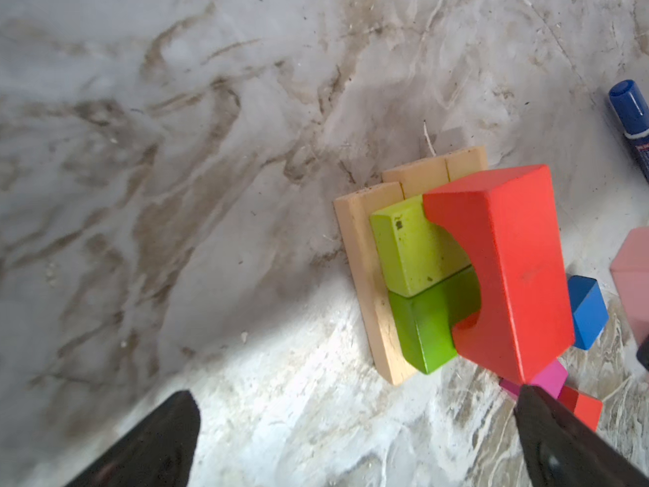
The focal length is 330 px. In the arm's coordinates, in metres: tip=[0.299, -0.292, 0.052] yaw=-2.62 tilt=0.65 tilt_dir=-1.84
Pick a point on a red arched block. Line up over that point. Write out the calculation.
Red arched block: pixel (495, 208)
Where the gripper would land: (303, 354)
Error right in the image ≈ 0.033 m
Error up in the image ≈ 0.054 m
Image right, in the arm's axes = (cos(yaw), sin(yaw)) = (cos(-2.62), sin(-2.62)) = (-0.867, -0.498)
Image up, in the arm's axes = (-sin(yaw), cos(yaw)) = (0.498, -0.867)
Move = error right · image right + error up · image up = 0.033 · (-0.867, -0.498) + 0.054 · (0.498, -0.867) = (-0.002, -0.063) m
Goal = tip + move = (0.299, -0.292) + (-0.002, -0.063) = (0.297, -0.355) m
Distance to move = √((-0.002)² + (-0.063)²) = 0.063 m
Lined up before the move (within 0.02 m)? 0.063 ≥ 0.02, so no
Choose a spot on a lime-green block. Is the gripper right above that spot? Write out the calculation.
Lime-green block: pixel (422, 256)
Where the gripper would land: (303, 354)
Error right in the image ≈ 0.034 m
Error up in the image ≈ 0.038 m
Image right, in the arm's axes = (cos(yaw), sin(yaw)) = (cos(-2.62), sin(-2.62)) = (-0.867, -0.498)
Image up, in the arm's axes = (-sin(yaw), cos(yaw)) = (0.498, -0.867)
Move = error right · image right + error up · image up = 0.034 · (-0.867, -0.498) + 0.038 · (0.498, -0.867) = (-0.011, -0.050) m
Goal = tip + move = (0.299, -0.292) + (-0.011, -0.050) = (0.288, -0.342) m
Distance to move = √((-0.011)² + (-0.050)²) = 0.051 m
Lined up (within 0.02 m)? 0.051 ≥ 0.02, so no
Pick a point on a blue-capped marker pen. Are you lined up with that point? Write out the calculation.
Blue-capped marker pen: pixel (647, 138)
Where the gripper would land: (303, 354)
Error right in the image ≈ 0.236 m
Error up in the image ≈ 0.100 m
Image right, in the arm's axes = (cos(yaw), sin(yaw)) = (cos(-2.62), sin(-2.62)) = (-0.867, -0.498)
Image up, in the arm's axes = (-sin(yaw), cos(yaw)) = (0.498, -0.867)
Move = error right · image right + error up · image up = 0.236 · (-0.867, -0.498) + 0.100 · (0.498, -0.867) = (-0.155, -0.204) m
Goal = tip + move = (0.299, -0.292) + (-0.155, -0.204) = (0.144, -0.496) m
Distance to move = √((-0.155)² + (-0.204)²) = 0.256 m
Lined up (within 0.02 m)? 0.256 ≥ 0.02, so no
